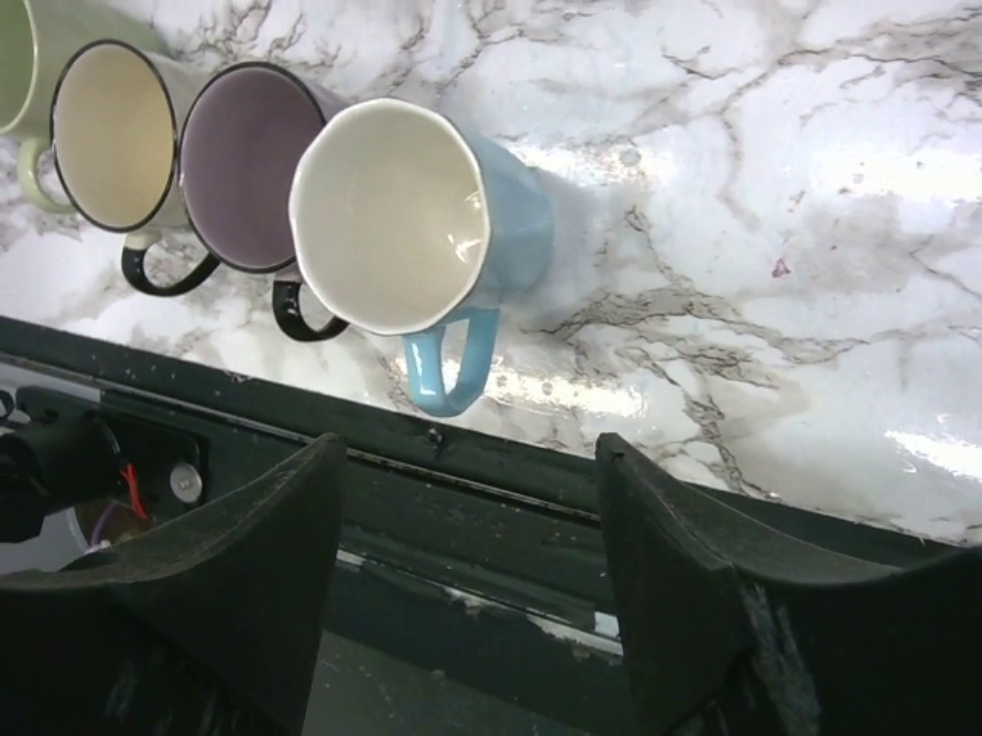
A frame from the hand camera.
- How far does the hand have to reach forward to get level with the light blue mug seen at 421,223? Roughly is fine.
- ~12 centimeters
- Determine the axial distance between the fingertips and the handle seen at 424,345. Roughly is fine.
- ~7 centimeters
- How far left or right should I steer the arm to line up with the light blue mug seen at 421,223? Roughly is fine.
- left: 2 centimeters
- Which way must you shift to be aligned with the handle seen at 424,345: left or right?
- left
